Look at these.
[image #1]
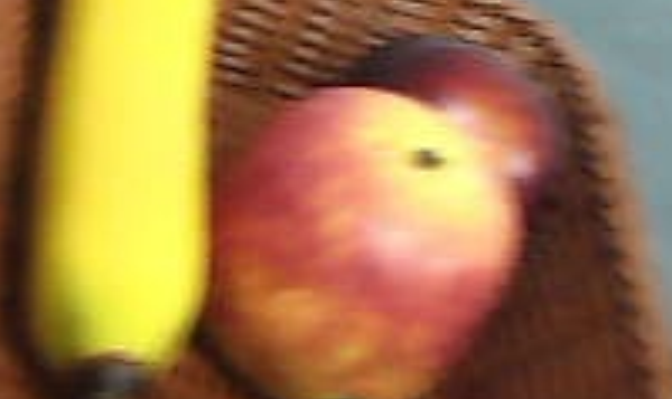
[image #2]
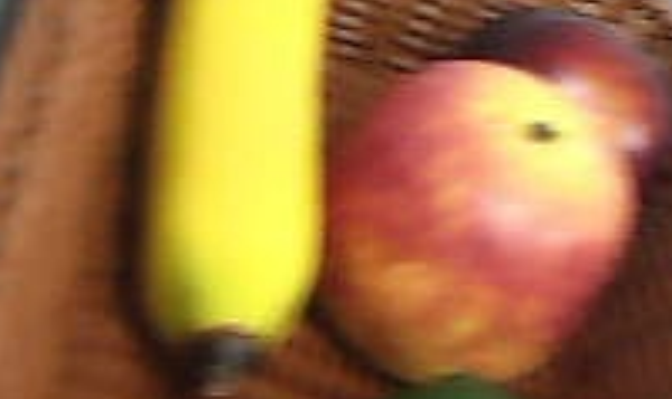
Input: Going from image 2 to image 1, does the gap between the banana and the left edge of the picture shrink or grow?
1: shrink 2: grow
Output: 1
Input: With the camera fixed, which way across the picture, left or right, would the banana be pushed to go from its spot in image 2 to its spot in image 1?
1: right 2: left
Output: 2
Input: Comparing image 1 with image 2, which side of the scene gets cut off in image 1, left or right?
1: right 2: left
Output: 2
